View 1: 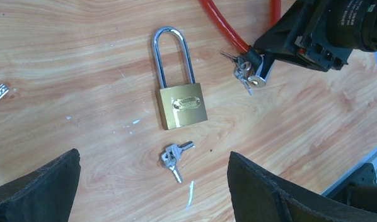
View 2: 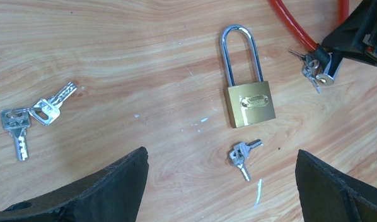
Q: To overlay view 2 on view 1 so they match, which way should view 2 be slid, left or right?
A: left
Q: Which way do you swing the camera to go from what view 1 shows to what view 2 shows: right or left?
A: left
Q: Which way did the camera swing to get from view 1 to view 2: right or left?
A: left
